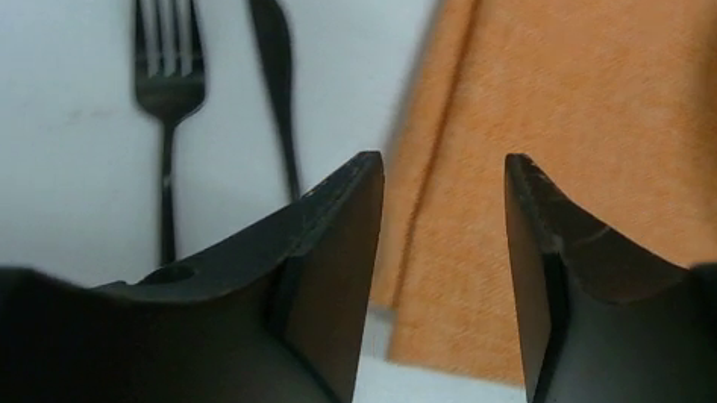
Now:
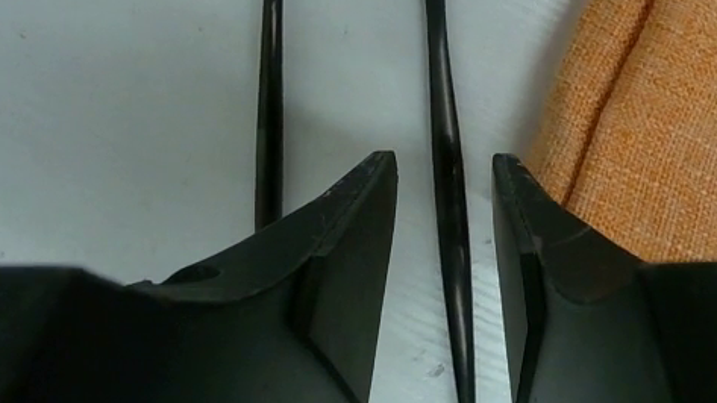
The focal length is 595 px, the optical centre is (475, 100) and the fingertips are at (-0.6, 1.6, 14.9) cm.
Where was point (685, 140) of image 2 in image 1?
[480, 230]
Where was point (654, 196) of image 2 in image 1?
[460, 273]
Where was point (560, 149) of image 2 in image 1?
[391, 247]
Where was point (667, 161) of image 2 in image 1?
[467, 247]
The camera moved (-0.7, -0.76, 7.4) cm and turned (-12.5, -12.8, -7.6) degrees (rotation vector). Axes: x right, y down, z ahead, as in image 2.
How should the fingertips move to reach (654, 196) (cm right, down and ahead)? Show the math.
In image 1: (460, 273)
Lens distortion: small
Corrected for the turn = (460, 273) rotated by (12.5, 12.8, 7.6) degrees = (579, 145)
Parallax in x = 579 - 654 = -75 px
Pixels from centre = 579 - 475 = 104 px
Depth = (focal length * move right - pixels from centre * move ahead) / parallax = (595 * (-0.7) - 104 * 7.4) / (-75) = (-416.5 - 769.6) / (-75) = -1186.1 / (-75) = 15.8 cm
Right of the camera = (x - centre x) * depth / focal length = (654 - 475) * 15.8 / 595 = 4.8 cm
Down from the camera = (y - centre y) * depth / focal length = (196 - 100) * 15.8 / 595 = 2.5 cm
From the fingertips = (right, down, depth) - fingertips = (4.8, 2.5, 15.8) - (-0.6, 1.6, 14.9) = (5.4, 0.9, 0.9) cm
Would closing now pinch that exact spot? no
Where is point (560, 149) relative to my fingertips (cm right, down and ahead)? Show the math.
In image 1: (391, 247)
Lens distortion: small
Corrected for the turn = (391, 247) rotated by (12.5, 12.8, 7.6) degrees = (516, 110)
Parallax in x = 516 - 560 = -44 px
Pixels from centre = 516 - 475 = 41 px
Depth = (focal length * move right - pixels from centre * move ahead) / parallax = (595 * (-0.7) - 41 * 7.4) / (-44) = (-416.5 - 303.4) / (-44) = -719.9 / (-44) = 16.4 cm
Right of the camera = (x - centre x) * depth / focal length = (560 - 475) * 16.4 / 595 = 2.3 cm
Down from the camera = (y - centre y) * depth / focal length = (149 - 100) * 16.4 / 595 = 1.4 cm
From the fingertips = (right, down, depth) - fingertips = (2.3, 1.4, 16.4) - (-0.6, 1.6, 14.9) = (2.9, -0.2, 1.5) cm
Would closing now pinch that exact spot? maybe
